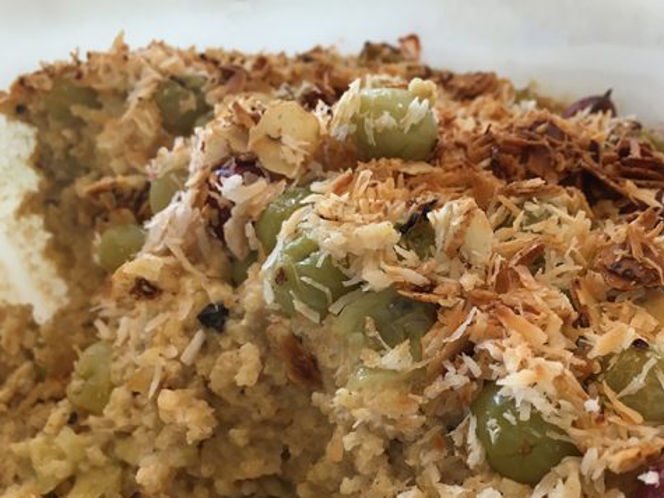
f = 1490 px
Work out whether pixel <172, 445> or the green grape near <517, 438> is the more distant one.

pixel <172, 445>

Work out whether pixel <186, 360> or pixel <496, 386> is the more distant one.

pixel <186, 360>

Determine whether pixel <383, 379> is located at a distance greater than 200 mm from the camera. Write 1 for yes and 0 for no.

1

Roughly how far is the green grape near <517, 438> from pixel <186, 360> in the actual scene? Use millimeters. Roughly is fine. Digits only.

77

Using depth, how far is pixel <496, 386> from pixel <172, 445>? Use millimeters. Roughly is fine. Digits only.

77

